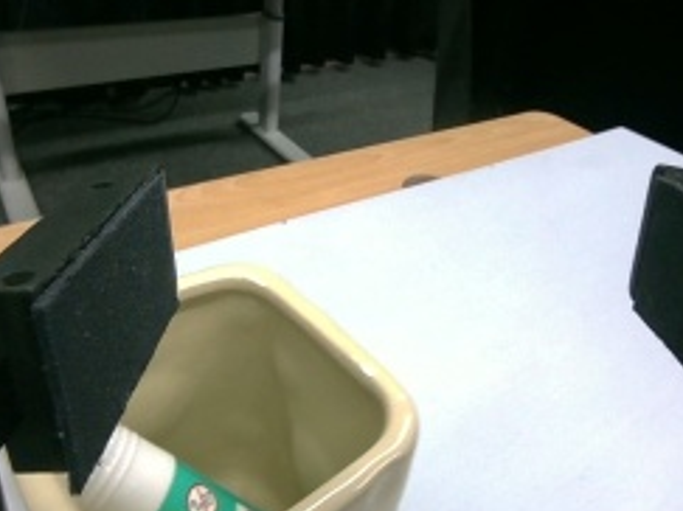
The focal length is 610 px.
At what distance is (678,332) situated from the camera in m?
0.10

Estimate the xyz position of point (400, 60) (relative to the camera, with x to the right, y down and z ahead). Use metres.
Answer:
(0.266, -0.875, 2.688)

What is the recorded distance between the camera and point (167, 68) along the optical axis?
1.71 m

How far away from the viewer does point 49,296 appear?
73 mm

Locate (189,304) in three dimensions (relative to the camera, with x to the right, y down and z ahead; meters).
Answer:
(-0.044, 0.014, 0.180)

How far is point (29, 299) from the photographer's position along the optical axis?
0.235ft

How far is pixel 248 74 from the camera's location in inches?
91.83

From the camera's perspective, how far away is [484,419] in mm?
287

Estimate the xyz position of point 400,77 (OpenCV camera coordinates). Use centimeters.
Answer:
(24.9, -74.9, 252.5)

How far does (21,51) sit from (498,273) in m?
1.50

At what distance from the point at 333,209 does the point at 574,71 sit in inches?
38.12

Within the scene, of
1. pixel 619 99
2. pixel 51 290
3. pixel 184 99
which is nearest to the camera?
pixel 51 290

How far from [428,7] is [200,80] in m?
1.06

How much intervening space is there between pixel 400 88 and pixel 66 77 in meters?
1.28

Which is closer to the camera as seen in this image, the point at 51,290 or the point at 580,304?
the point at 51,290

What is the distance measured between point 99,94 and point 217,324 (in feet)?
6.77

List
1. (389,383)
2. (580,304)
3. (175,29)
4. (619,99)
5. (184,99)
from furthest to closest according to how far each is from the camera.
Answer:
(184,99), (175,29), (619,99), (580,304), (389,383)

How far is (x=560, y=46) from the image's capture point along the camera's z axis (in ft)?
4.02

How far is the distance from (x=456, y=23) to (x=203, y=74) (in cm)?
107.1

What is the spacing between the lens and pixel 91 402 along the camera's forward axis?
0.08 meters

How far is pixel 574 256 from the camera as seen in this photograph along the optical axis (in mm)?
405

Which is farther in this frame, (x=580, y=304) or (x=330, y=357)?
(x=580, y=304)

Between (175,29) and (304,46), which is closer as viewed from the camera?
(175,29)
